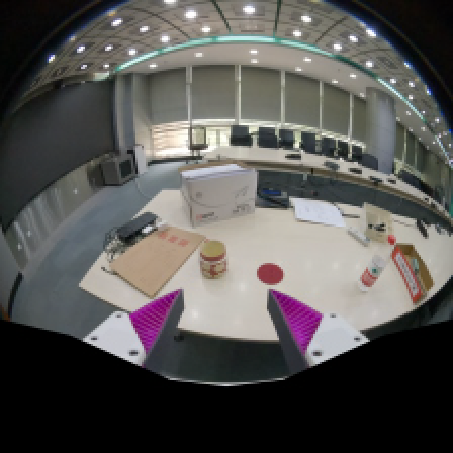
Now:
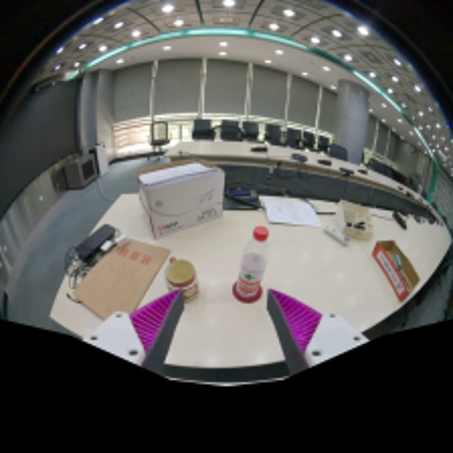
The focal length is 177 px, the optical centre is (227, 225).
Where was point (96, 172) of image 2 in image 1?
[134, 172]
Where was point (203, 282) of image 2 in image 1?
[231, 263]
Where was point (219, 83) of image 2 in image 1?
[254, 91]
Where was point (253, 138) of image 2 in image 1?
[290, 146]
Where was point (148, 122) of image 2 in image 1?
[186, 126]
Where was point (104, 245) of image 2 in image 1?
[144, 229]
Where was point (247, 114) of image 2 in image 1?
[283, 122]
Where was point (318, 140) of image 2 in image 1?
[352, 150]
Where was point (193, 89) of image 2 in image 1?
[229, 96]
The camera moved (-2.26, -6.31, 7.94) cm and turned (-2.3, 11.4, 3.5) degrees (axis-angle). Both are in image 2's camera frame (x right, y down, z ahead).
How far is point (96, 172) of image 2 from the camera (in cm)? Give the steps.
Match in image 1: (134, 172)
Lens distortion: too large to triangulate
Depth by eye ≈ 300.8 cm
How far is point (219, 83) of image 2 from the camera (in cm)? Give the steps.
Match in image 1: (254, 91)
Lens distortion: too large to triangulate
Depth by eye ≈ 381.9 cm
